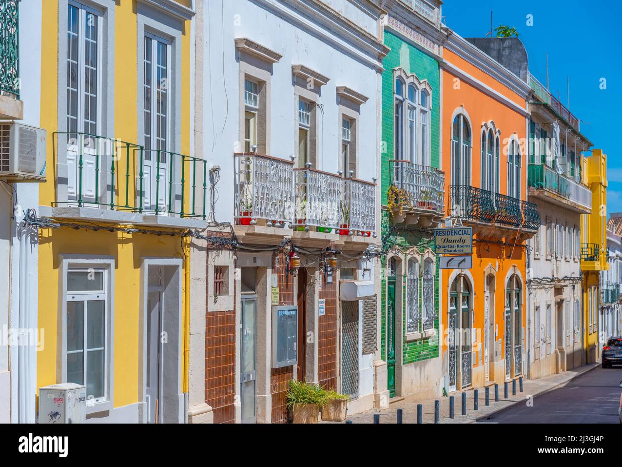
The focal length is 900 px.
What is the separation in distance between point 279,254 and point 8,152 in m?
7.16

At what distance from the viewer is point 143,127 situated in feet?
37.8

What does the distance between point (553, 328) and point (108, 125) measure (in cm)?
2877

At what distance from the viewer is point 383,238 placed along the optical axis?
19641 millimetres

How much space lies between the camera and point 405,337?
20.8 meters

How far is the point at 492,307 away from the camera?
90.6ft

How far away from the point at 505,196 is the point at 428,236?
6.29m

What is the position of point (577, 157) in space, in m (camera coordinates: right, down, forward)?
(12.68, -3.59, 43.00)

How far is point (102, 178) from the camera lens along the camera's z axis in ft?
34.7

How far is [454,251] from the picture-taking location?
20312 millimetres

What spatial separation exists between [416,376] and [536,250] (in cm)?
1302

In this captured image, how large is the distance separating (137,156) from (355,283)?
24.4ft

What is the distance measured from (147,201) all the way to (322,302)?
20.3ft

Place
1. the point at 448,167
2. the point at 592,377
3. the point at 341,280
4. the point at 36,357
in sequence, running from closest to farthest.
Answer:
1. the point at 36,357
2. the point at 341,280
3. the point at 448,167
4. the point at 592,377

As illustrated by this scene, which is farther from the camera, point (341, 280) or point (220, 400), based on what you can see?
point (341, 280)

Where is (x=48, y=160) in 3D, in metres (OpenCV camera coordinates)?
(-2.81, -0.78, 9.67)

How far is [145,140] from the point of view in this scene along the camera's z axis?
11719 millimetres

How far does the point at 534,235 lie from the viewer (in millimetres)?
31375

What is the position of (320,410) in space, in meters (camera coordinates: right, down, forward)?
(0.17, 3.08, 15.80)

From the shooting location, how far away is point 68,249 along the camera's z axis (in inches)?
396

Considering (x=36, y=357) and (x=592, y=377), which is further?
(x=592, y=377)
